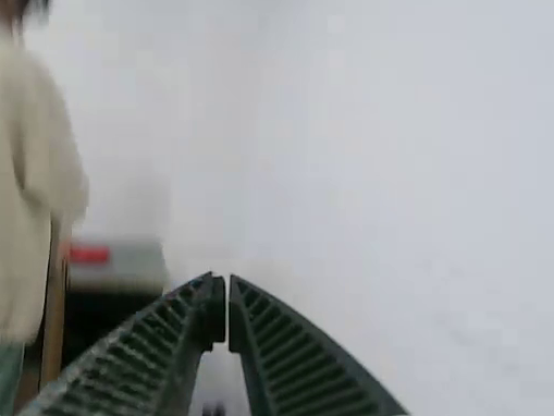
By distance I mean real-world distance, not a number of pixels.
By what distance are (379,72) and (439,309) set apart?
0.490 m

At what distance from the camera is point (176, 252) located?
5.927 ft

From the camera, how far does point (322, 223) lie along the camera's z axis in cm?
117.5

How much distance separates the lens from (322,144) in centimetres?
120.3

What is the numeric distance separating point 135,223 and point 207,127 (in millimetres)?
472

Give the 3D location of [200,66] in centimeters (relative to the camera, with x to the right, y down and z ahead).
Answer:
(-27.0, -49.9, 173.4)

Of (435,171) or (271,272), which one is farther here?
(271,272)

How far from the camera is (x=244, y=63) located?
165.1 centimetres

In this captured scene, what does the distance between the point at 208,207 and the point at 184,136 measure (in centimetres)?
27.6

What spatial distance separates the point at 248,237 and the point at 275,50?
0.586 metres

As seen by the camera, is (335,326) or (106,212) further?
(106,212)

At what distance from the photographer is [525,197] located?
69.5 centimetres

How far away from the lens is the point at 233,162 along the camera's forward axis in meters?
1.686

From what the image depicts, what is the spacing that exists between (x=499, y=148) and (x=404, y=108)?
24.1cm

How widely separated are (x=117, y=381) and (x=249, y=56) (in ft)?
5.391

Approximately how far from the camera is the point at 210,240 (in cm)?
173.9

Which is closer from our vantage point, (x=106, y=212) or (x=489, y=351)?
(x=489, y=351)

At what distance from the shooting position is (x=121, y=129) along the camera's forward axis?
1.815 m

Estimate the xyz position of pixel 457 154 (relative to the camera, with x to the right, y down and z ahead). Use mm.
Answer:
(290, -87, 814)

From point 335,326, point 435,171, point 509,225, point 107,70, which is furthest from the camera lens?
point 107,70

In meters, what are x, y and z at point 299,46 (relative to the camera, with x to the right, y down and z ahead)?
(0.062, -0.444, 1.359)

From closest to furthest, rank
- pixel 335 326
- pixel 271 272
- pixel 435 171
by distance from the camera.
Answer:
1. pixel 435 171
2. pixel 335 326
3. pixel 271 272

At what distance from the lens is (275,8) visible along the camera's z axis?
1.525m
